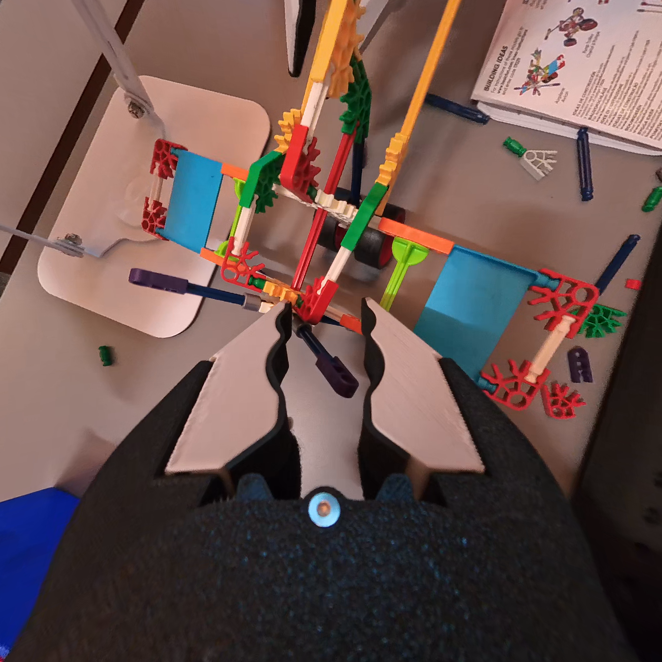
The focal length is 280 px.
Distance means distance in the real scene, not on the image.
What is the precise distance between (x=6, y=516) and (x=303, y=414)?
21.1 cm

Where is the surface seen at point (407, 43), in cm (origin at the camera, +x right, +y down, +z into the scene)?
(6.6, -24.9, 24.1)

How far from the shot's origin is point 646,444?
0.17m

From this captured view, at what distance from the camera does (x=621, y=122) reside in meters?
0.20

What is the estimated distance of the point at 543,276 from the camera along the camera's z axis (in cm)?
12.1

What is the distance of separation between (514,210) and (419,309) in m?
0.10

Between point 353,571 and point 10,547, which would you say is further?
point 10,547

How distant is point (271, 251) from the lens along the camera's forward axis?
23.6 centimetres

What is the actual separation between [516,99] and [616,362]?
20.6 cm

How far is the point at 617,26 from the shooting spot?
20.4 centimetres

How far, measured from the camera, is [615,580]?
162 millimetres

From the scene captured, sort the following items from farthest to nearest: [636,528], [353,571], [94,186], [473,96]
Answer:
[94,186]
[473,96]
[636,528]
[353,571]

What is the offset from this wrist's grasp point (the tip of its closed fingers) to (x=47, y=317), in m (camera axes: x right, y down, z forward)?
(-0.262, 0.003, 0.104)

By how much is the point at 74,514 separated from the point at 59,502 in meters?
0.25

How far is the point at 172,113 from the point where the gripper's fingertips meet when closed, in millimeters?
263

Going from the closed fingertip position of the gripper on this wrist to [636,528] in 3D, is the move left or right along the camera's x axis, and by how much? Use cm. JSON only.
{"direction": "right", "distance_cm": 17.9}

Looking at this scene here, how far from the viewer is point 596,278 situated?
20.2 centimetres

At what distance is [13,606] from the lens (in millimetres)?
136

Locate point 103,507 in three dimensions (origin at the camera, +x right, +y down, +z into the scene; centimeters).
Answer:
(-4.5, 3.5, 5.5)

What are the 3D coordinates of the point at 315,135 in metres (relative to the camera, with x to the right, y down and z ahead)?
(-0.013, -0.171, 0.243)

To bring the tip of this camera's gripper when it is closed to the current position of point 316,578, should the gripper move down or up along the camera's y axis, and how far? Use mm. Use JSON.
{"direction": "down", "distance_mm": 54}

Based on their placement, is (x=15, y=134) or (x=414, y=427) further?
(x=15, y=134)

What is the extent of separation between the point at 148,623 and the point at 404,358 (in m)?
0.08

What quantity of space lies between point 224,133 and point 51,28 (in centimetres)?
24.9

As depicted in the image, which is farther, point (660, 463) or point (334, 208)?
point (660, 463)

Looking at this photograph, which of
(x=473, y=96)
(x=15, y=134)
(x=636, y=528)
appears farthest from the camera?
(x=15, y=134)

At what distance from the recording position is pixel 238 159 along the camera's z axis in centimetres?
24.7
